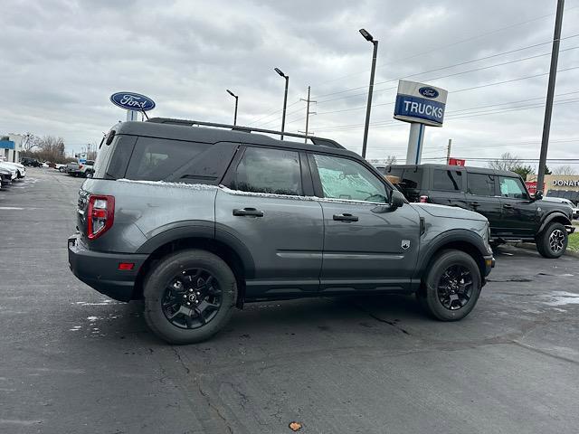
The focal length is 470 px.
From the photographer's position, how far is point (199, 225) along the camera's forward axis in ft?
13.7

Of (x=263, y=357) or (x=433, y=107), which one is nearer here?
(x=263, y=357)

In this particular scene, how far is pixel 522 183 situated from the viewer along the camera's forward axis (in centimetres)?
1090

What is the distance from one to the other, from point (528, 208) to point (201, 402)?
996 centimetres

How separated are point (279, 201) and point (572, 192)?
160 ft

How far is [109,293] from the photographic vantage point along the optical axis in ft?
13.5

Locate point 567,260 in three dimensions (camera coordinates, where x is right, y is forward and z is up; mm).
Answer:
(6787, 11492, -1071)

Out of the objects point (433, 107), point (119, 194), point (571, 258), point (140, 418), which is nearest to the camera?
point (140, 418)

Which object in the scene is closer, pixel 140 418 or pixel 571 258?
pixel 140 418

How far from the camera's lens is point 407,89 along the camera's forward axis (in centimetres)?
1848

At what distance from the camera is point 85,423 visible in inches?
115

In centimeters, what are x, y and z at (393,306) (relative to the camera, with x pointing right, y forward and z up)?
(136, 612, -117)

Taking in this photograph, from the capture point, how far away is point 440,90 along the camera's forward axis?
18.9m

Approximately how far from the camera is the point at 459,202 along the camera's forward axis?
1006 centimetres

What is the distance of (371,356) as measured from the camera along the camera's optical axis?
4328 mm

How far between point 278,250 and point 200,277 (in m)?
0.77

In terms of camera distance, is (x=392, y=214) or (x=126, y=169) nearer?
(x=126, y=169)

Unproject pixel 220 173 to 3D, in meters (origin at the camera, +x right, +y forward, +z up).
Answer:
(-0.65, 4.41, 0.41)

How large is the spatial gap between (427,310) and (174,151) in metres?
3.38

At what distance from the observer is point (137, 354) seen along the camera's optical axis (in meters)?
4.05

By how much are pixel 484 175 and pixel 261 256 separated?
25.6 ft

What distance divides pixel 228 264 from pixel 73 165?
5708 cm

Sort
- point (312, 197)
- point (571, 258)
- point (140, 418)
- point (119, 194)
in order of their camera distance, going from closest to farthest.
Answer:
point (140, 418)
point (119, 194)
point (312, 197)
point (571, 258)
